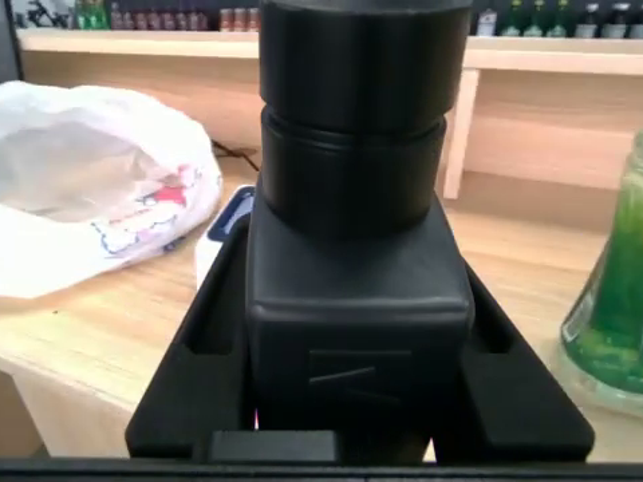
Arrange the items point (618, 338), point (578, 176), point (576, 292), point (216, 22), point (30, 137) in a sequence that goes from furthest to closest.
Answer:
point (216, 22) → point (578, 176) → point (30, 137) → point (576, 292) → point (618, 338)

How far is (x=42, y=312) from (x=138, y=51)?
437 millimetres

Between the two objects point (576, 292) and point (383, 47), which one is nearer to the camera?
point (383, 47)

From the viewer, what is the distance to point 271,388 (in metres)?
0.075

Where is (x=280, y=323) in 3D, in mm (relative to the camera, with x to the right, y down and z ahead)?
(-6, 13, 68)

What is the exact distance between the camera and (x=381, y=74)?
6.3cm

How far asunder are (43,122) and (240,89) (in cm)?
30.6

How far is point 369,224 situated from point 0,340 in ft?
1.307

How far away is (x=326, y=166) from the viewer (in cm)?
7.2

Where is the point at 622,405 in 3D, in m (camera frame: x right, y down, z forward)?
(0.194, 0.106, 0.289)

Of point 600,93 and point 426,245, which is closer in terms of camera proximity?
point 426,245

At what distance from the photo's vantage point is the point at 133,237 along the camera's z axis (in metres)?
0.422

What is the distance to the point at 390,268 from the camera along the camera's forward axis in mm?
75

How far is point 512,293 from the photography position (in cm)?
39.6

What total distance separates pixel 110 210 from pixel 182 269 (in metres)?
0.182

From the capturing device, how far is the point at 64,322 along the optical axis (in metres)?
0.370

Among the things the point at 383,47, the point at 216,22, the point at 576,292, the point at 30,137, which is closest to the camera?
the point at 383,47

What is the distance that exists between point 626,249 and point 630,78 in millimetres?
362

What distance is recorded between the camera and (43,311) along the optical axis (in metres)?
0.381

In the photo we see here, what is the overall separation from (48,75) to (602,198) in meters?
0.973

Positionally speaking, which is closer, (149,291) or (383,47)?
(383,47)

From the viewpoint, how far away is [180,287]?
1.349 feet

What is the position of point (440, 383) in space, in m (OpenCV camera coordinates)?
(0.020, 0.024, 0.076)
